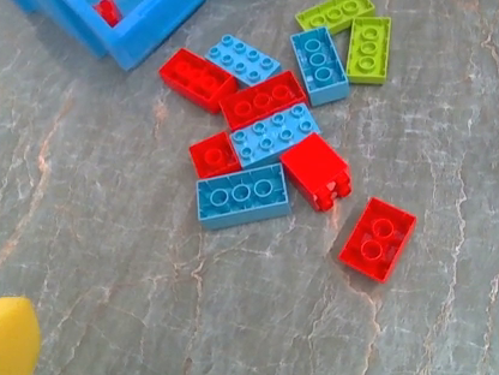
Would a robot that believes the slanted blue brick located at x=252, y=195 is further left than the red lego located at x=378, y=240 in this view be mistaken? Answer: no
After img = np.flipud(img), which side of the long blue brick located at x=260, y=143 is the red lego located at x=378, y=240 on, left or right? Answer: right
